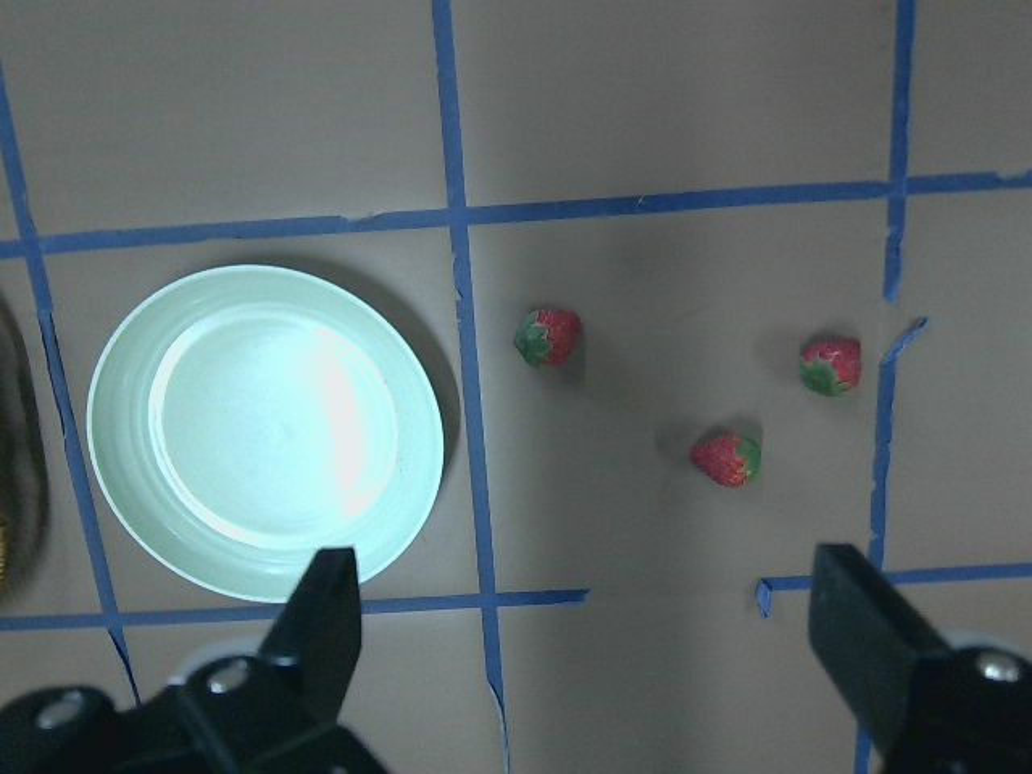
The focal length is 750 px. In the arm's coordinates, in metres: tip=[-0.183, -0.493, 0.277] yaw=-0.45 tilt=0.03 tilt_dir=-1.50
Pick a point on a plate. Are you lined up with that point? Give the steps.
Plate: at (263, 415)
Spot straight below the gripper: (554, 351)
Gap right in the image ≈ -0.168 m
Gap up in the image ≈ -0.040 m
Image right, in the arm's axes = (cos(yaw), sin(yaw)) = (cos(-0.45), sin(-0.45)) = (0.900, -0.435)
Image up, in the arm's axes = (-sin(yaw), cos(yaw)) = (0.435, 0.900)
Move = gap right · image right + gap up · image up = -0.168 · (0.900, -0.435) + (-0.040) · (0.435, 0.900) = (-0.169, 0.037) m
Target = tip + move = (-0.183, -0.493) + (-0.169, 0.037) = (-0.352, -0.456) m
Length of the move = √((-0.169)² + 0.037²) = 0.173 m
Lined up (within 0.02 m)? 0.173 ≥ 0.02, so no
